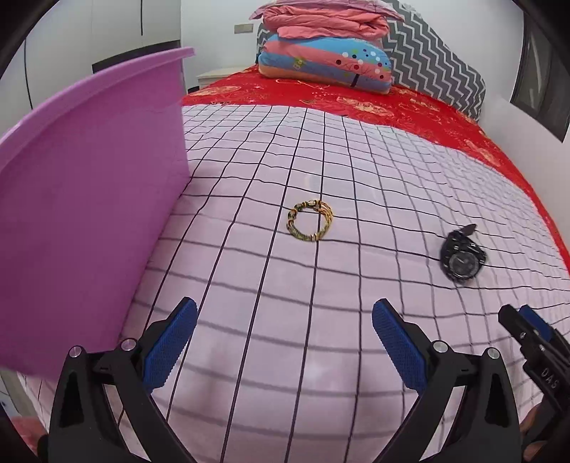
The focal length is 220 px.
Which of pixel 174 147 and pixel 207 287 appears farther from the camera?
pixel 174 147

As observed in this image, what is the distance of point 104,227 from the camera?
0.12m

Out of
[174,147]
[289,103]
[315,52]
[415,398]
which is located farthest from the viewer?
[315,52]

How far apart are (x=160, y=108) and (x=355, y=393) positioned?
307 millimetres

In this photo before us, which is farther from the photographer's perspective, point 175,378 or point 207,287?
point 207,287

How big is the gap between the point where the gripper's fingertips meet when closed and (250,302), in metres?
0.06

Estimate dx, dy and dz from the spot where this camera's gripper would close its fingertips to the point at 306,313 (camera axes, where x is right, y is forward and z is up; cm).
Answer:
(1.8, 5.0, -3.0)

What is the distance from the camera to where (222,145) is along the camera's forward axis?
34.3 cm

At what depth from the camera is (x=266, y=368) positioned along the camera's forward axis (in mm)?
149

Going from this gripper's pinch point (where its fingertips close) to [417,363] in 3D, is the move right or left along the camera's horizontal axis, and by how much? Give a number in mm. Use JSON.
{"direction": "right", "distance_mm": 49}

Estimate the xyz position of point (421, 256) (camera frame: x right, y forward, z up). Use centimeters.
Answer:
(16.4, 22.8, -2.2)

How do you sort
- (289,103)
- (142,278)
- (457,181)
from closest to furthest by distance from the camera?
1. (142,278)
2. (457,181)
3. (289,103)

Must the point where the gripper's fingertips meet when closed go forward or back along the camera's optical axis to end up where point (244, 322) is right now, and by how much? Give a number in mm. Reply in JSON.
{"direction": "forward", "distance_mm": 39}

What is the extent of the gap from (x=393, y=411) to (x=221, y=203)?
28.3cm

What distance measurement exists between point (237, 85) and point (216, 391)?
39.00 inches

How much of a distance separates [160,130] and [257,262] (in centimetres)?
16.6

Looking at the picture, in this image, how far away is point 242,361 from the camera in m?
0.15

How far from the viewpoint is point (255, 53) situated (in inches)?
53.78

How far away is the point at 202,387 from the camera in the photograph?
0.427 feet

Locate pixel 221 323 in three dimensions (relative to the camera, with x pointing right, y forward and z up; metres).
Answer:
(-0.053, 0.166, -0.071)

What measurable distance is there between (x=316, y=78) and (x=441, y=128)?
1.947 feet

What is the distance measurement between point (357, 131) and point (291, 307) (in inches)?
16.76

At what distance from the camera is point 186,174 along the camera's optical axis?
269 mm

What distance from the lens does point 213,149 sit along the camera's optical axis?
0.33 metres

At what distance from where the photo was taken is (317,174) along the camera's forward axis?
30.7cm

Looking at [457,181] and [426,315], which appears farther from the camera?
[457,181]

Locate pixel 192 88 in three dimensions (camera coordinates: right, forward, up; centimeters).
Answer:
(-86.7, 154.3, 139.0)
